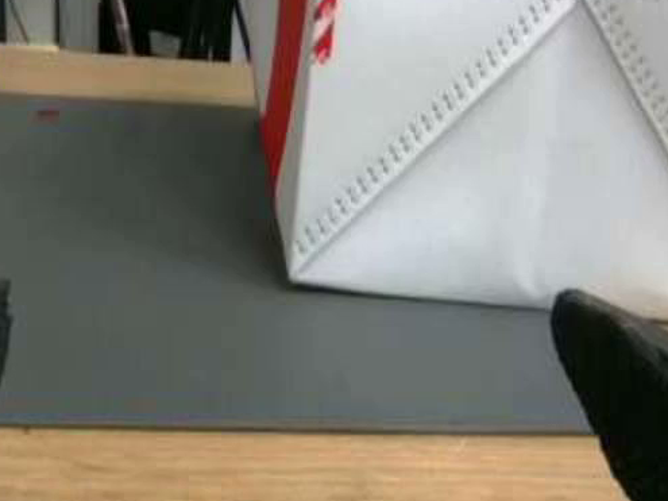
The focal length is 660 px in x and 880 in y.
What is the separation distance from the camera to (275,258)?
280 mm

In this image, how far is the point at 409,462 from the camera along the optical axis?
179 millimetres

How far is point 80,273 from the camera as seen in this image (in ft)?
0.80

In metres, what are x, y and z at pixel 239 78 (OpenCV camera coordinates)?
(-0.101, -0.135, 0.686)

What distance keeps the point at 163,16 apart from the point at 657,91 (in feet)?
8.49

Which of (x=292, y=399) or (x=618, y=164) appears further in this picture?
(x=618, y=164)

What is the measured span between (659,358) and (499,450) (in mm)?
91

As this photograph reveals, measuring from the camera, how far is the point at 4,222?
280mm

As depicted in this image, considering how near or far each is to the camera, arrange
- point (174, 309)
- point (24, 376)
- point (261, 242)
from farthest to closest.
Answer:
1. point (261, 242)
2. point (174, 309)
3. point (24, 376)

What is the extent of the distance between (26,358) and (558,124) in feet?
0.65

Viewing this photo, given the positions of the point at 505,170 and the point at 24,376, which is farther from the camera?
the point at 505,170

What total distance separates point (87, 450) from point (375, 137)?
0.442 ft

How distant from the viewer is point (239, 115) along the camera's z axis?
0.52m

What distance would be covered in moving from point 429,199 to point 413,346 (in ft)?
0.15

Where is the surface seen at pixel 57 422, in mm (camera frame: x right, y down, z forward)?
(-75, 35, 168)

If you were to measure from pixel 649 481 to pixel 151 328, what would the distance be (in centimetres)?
15.7

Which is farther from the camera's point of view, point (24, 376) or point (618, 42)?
point (618, 42)

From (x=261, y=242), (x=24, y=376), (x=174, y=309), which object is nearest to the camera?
(x=24, y=376)

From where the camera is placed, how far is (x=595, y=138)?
0.856ft

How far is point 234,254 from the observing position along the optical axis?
281 mm

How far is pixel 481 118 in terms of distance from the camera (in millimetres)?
251

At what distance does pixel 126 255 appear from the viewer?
265 mm

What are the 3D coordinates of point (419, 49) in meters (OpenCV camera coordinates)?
(0.029, -0.053, 0.242)
